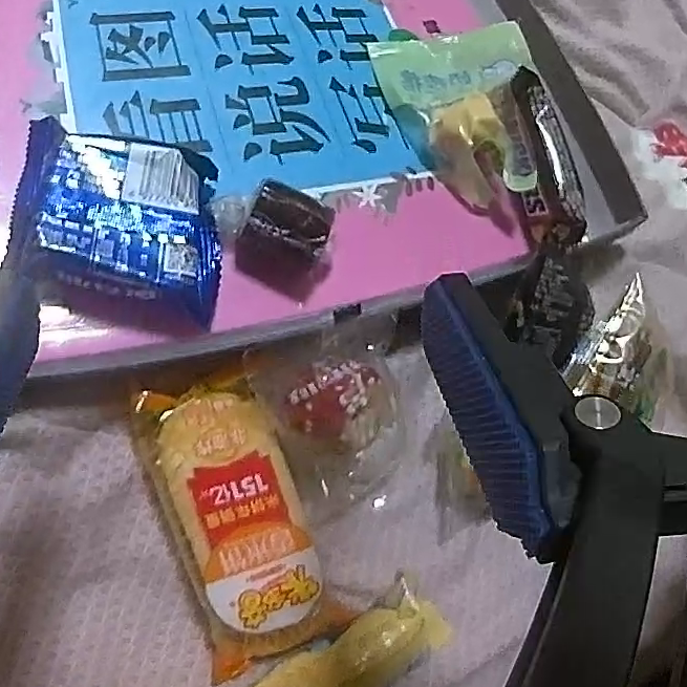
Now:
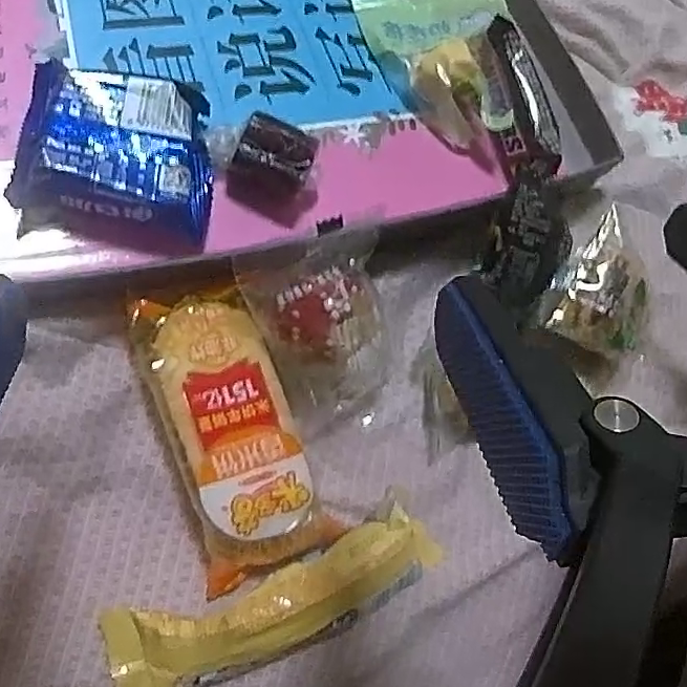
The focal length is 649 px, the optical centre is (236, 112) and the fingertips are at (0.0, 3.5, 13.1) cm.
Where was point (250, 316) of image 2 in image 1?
[260, 408]
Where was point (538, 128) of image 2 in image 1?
[562, 190]
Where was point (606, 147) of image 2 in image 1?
[629, 206]
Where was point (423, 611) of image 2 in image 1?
out of view
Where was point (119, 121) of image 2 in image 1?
[120, 193]
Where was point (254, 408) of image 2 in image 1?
[263, 503]
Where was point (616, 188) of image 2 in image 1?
[636, 245]
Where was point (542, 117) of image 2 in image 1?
[567, 179]
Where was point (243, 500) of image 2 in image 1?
[251, 596]
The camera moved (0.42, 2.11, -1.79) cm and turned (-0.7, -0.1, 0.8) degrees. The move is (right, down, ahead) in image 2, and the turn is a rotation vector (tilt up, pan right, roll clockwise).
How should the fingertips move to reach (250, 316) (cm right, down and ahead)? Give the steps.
Same point in image 1: (260, 408)
Lens distortion: too large to triangulate
Estimated depth ≈ 19.7 cm
Right of the camera ≈ 0.4 cm
Down from the camera ≈ 6.4 cm
Offset = (right, down, depth) − fingertips = (0.4, 6.4, 19.7) − (0.0, 3.5, 13.1) = (0.4, 2.9, 6.6) cm
Would closing now pinch that exact spot? no
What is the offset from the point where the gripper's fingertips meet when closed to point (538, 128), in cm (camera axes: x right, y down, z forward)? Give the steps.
Same point in image 1: (562, 190)
Lens distortion: too large to triangulate
Estimated depth ≈ 26.1 cm
Right of the camera ≈ 13.2 cm
Down from the camera ≈ 0.7 cm
Offset = (right, down, depth) − fingertips = (13.2, 0.7, 26.1) − (0.0, 3.5, 13.1) = (13.2, -2.8, 13.0) cm
Would closing now pinch that exact spot? no
